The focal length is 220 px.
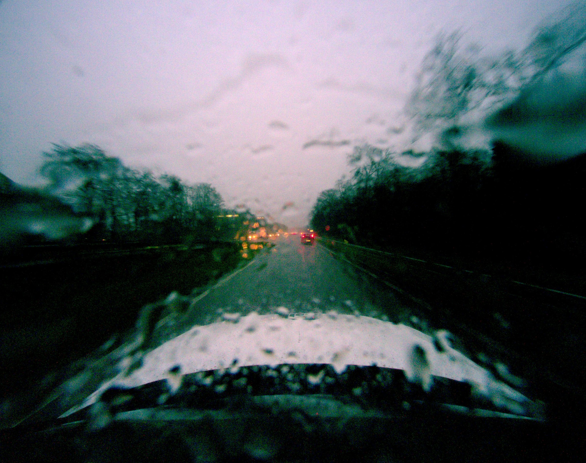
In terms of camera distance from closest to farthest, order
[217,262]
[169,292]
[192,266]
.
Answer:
1. [169,292]
2. [192,266]
3. [217,262]

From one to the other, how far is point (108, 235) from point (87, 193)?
1009 centimetres

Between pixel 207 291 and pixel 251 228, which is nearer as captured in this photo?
pixel 207 291

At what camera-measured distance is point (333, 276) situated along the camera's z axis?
24.6ft

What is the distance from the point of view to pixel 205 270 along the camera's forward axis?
9.14 meters

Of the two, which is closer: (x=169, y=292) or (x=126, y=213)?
(x=169, y=292)

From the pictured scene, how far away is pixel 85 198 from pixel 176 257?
136ft

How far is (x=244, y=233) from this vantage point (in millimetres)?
14503

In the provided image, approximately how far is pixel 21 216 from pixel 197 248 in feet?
147

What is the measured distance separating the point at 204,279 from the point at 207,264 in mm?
3867

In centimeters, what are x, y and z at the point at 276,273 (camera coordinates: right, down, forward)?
(-78, 159, 815)

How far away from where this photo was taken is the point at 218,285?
652 centimetres

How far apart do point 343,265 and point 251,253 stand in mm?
6197

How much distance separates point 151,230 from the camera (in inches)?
478

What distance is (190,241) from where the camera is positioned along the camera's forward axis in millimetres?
15668

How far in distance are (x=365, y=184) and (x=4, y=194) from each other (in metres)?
53.9

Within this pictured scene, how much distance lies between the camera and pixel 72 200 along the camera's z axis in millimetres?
40750

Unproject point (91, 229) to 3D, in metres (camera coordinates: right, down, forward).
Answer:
(-41.51, -0.14, 44.29)

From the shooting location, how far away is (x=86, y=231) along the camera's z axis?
43.9 metres

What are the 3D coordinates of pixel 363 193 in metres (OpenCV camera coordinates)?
(11.34, -6.11, 37.30)

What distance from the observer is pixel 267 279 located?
708cm

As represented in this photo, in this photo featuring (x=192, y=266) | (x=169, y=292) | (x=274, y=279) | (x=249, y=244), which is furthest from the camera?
(x=249, y=244)

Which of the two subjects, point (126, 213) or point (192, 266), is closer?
point (192, 266)
